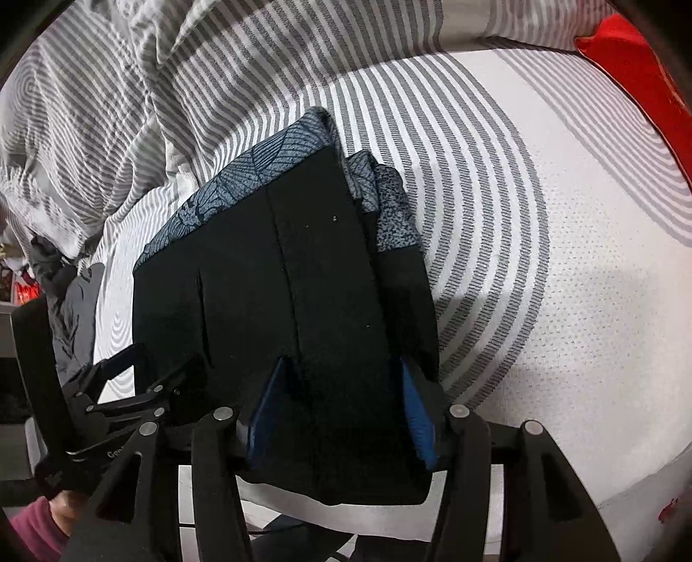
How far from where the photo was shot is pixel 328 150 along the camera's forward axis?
100mm

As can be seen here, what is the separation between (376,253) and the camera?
0.344 feet

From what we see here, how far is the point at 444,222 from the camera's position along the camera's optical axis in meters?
0.159

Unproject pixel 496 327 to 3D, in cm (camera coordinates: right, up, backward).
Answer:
(9.0, -2.0, -13.4)

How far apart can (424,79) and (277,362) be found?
0.262 m

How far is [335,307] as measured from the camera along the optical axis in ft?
0.333

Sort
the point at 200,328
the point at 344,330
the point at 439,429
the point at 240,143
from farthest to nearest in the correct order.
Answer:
the point at 240,143, the point at 200,328, the point at 344,330, the point at 439,429

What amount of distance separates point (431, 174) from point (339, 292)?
12.5cm

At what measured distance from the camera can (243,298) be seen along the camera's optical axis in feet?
0.402

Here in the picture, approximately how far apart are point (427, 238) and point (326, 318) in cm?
9.7

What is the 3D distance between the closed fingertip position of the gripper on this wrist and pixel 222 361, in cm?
6.4

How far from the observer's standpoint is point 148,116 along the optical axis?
9.31 inches

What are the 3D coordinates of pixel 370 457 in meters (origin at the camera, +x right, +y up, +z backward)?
(0.013, -0.069, -0.095)

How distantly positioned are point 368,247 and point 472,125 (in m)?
0.153

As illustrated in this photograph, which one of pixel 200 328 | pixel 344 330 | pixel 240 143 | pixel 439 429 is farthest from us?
pixel 240 143

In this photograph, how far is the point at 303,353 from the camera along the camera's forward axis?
106 millimetres

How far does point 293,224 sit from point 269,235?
0.013 meters

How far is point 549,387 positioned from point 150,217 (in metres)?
0.519

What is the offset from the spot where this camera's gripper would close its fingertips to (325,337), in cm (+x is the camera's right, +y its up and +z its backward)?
(-0.7, 1.9, 2.6)

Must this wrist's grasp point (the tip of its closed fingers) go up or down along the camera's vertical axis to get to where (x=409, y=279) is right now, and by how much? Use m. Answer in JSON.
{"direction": "up", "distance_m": 0.041}

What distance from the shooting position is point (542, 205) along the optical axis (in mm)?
127

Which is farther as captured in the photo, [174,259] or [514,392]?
[174,259]

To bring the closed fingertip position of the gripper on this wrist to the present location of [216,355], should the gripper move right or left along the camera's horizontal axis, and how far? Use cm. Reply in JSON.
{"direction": "left", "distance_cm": 6.9}

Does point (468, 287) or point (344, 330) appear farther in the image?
point (468, 287)

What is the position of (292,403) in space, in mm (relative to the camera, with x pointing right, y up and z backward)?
(-20, -48, -107)

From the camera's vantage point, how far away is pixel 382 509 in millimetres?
143

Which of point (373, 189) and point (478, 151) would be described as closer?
point (373, 189)
